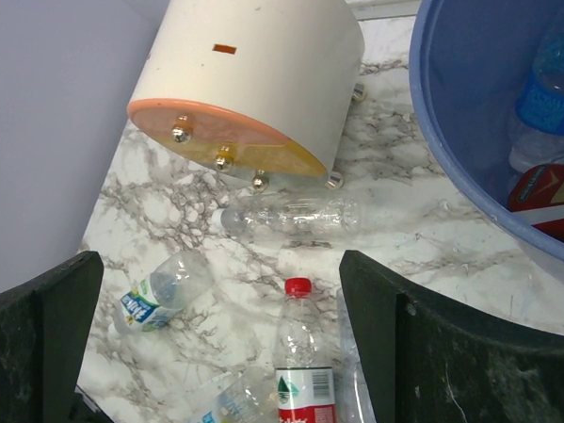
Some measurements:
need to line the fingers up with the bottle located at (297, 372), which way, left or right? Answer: right
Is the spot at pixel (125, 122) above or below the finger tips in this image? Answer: above
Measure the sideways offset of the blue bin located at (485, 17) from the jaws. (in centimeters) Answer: right by 16 centimeters
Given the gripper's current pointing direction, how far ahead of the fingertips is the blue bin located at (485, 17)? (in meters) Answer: 0.16 meters
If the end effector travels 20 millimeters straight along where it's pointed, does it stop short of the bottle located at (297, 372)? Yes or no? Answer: yes
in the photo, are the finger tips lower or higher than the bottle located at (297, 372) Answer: higher
